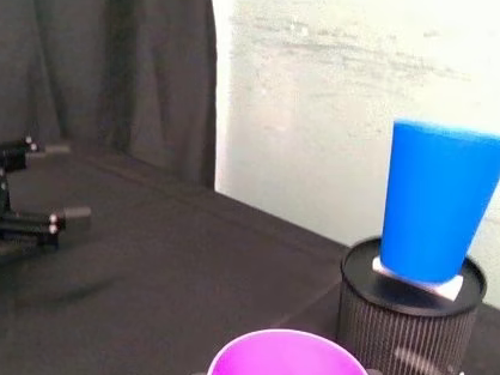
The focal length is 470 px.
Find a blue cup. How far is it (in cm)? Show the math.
Position in the image: (446, 170)
Opposite edges: (388, 197), (484, 212)
Span in pixels = √((484 - 388)² + (212 - 197)²) = 97 px
Real span ≈ 4.9 cm
Depth = focal length × real span / span in pixels = 470 × 4.9 / 97 = 23.7 cm
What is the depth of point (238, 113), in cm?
94.9
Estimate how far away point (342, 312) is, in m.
0.292
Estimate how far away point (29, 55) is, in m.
0.730
